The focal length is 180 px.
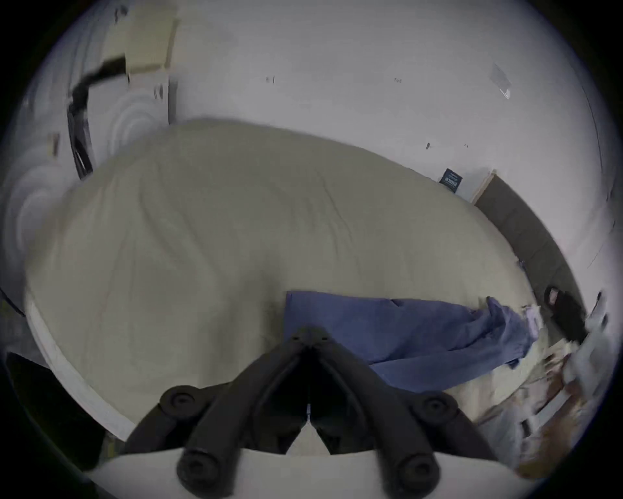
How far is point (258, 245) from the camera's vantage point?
25.7 centimetres

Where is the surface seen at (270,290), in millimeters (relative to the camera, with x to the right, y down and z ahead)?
(-50, 49, 218)

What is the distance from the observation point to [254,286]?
215 millimetres

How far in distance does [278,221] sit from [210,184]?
0.178 m

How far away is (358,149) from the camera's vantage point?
0.847 metres

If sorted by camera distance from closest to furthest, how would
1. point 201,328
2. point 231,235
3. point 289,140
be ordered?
point 201,328 → point 231,235 → point 289,140

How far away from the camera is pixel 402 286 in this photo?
282 millimetres

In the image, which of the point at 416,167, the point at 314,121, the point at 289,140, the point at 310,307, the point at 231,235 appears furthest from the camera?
the point at 416,167

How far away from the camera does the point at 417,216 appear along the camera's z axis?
0.470 metres

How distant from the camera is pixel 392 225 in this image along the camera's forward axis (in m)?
0.394

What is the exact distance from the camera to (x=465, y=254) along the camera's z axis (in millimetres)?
431

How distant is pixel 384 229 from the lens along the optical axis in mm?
372

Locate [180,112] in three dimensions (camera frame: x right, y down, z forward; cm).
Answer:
(-82.8, -86.6, 74.1)

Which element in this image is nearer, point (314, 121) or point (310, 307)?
point (310, 307)

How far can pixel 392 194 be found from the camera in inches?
20.48

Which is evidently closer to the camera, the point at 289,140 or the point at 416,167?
the point at 289,140

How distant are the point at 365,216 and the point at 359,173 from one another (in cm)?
25.3

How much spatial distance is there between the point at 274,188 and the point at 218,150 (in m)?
0.276

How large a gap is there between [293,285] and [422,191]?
72.7 centimetres

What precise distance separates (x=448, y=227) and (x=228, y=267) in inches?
25.16

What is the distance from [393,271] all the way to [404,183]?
51.1cm

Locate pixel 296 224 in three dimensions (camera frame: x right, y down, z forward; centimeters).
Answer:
(-2.6, -4.3, 30.7)

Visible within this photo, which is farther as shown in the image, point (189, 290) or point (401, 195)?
point (401, 195)
